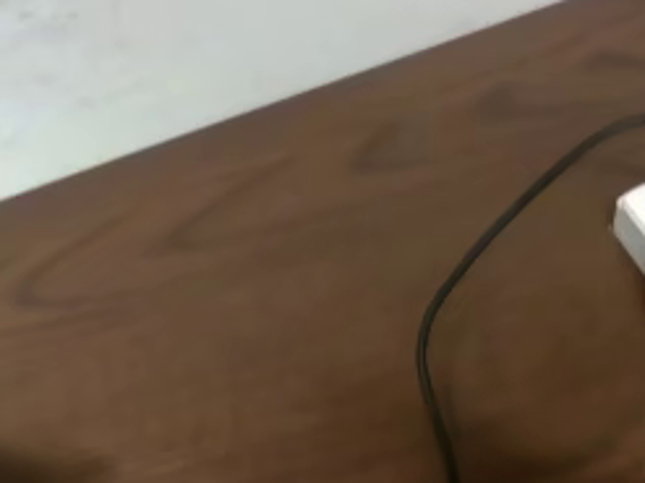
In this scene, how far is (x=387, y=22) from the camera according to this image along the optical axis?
601 millimetres

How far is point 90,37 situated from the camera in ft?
1.800

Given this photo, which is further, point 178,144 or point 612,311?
point 178,144

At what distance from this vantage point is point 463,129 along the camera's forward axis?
22.16 inches

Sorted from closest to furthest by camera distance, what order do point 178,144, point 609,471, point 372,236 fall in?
1. point 609,471
2. point 372,236
3. point 178,144

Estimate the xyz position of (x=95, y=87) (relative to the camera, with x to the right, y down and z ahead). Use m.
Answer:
(-0.155, -0.104, 0.573)

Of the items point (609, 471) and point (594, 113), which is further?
point (594, 113)

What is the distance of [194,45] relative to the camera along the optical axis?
0.573 metres

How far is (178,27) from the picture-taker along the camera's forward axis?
562 millimetres

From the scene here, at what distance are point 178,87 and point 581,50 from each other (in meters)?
0.266

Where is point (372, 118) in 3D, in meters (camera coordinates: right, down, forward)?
(0.031, -0.081, 0.591)

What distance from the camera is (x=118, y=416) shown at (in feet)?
1.532

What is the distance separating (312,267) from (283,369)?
73 mm

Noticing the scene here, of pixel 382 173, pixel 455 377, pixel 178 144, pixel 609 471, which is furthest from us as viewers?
pixel 178 144

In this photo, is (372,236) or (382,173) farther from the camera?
(382,173)

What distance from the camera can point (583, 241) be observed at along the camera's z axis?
0.481 metres

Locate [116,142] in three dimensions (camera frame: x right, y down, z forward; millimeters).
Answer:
(-149, -71, 604)

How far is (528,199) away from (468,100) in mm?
101

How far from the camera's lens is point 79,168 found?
2.006 feet

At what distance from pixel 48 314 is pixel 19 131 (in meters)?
0.136

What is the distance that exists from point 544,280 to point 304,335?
0.432 feet

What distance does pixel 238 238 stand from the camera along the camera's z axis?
541 millimetres

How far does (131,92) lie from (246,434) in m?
0.265
